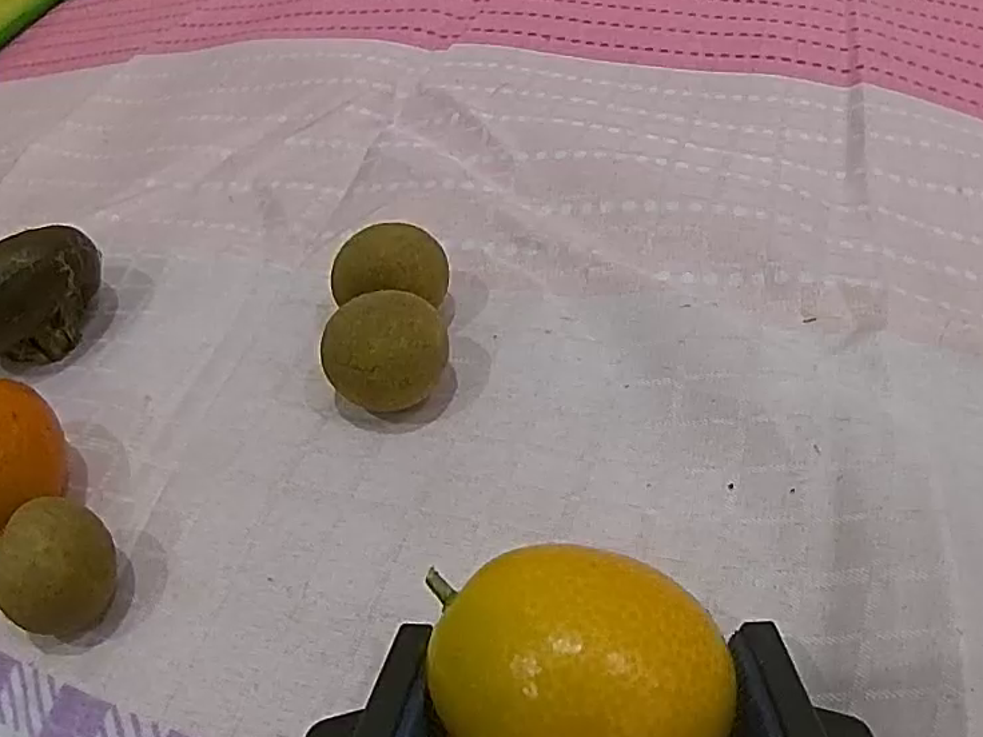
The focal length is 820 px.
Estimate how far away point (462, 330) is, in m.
0.18
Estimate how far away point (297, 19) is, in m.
0.30
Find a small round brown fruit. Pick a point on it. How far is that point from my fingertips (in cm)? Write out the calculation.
Where the fingertips would meet: pixel (587, 665), depth ≈ 12.9 cm
Small round brown fruit: pixel (382, 350), depth ≈ 15.0 cm
Forward = object depth − fingertip depth = 15.0 − 12.9 = 2.1 cm
Right of the fingertips ≈ -3.8 cm
Down from the fingertips ≈ -5.3 cm
Straight-line distance = √(forward² + right² + down²) = √(2.1² + (-3.8)² + (-5.3)²) = 6.9 cm
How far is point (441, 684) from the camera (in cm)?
10.3
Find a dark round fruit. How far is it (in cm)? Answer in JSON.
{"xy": [26, 290], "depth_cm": 15.9}
